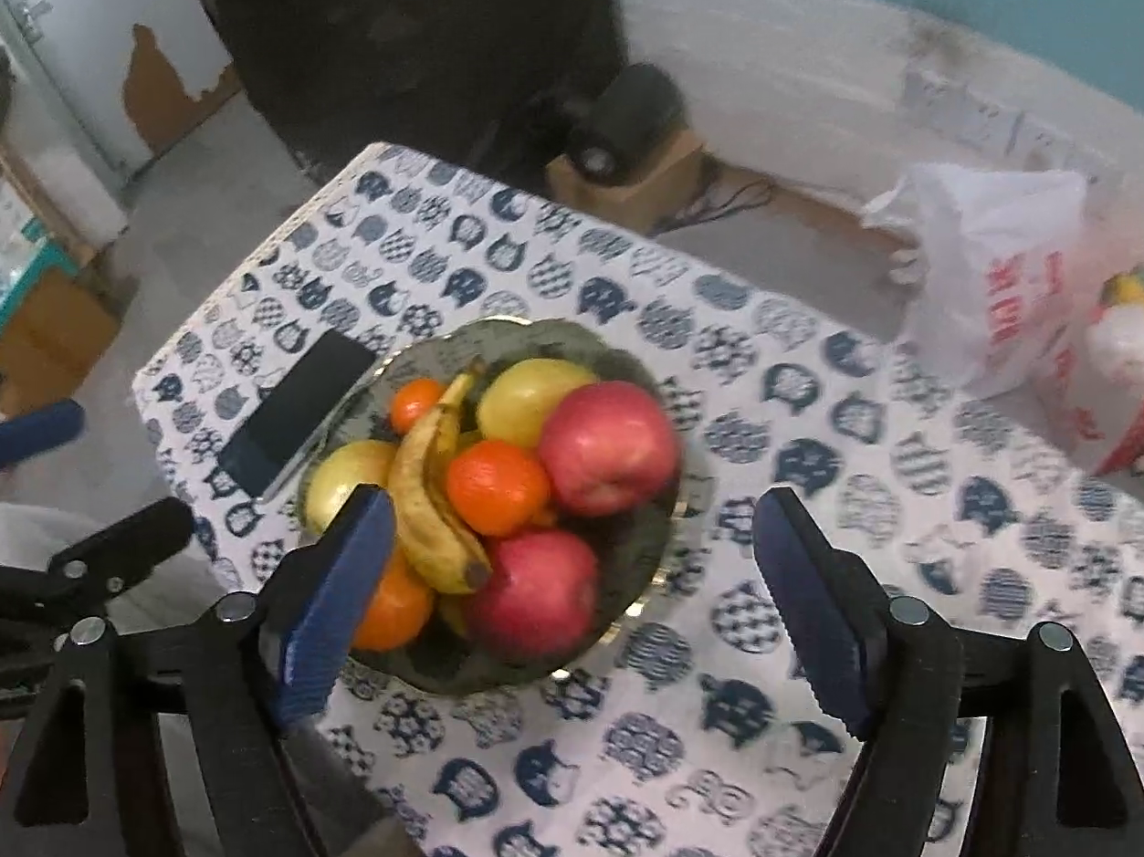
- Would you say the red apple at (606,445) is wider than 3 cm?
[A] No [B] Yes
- B
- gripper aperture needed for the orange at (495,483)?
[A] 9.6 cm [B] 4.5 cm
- B
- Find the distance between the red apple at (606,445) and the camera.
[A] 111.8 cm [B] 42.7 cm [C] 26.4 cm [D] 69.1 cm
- C
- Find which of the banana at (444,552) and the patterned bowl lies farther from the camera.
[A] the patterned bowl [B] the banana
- A
